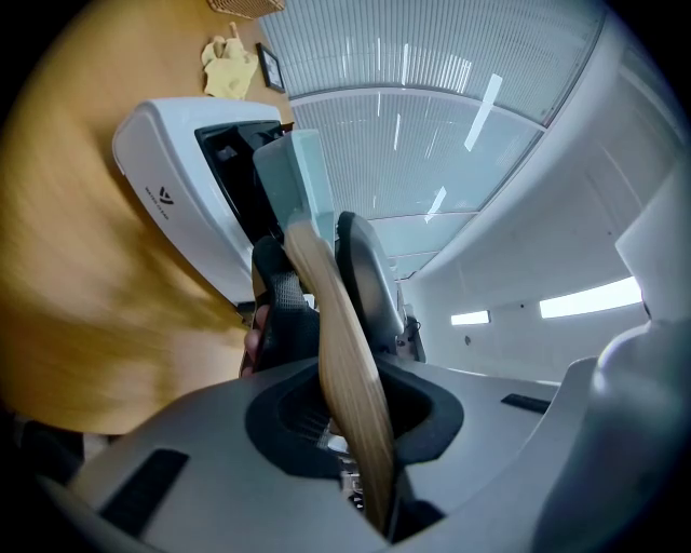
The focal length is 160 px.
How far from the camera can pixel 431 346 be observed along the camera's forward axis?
3.67 m

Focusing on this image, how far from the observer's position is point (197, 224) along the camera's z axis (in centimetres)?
9.1

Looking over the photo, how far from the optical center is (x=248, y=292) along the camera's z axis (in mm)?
153

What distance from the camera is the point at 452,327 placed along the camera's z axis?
2962 mm

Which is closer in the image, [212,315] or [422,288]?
[212,315]

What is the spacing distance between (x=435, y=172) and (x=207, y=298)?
1322 mm

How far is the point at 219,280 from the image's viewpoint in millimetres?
140

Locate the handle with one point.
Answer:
(337, 335)

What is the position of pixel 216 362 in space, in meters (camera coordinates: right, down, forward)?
(-0.158, 0.106, 0.153)

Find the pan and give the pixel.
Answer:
(289, 178)

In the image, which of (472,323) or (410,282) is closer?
(472,323)

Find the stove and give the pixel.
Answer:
(173, 173)

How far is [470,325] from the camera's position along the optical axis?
8.226 feet

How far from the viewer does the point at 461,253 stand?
254.4 centimetres

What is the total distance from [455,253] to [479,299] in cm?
91.4

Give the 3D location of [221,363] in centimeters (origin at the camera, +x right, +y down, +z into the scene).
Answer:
(-15.6, 11.1, 16.1)

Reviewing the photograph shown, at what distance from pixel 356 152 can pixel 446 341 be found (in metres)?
3.86

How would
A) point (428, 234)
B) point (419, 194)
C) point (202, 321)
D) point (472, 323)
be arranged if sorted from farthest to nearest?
1. point (472, 323)
2. point (428, 234)
3. point (419, 194)
4. point (202, 321)

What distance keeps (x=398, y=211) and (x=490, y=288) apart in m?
2.12

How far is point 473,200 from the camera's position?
120.4cm
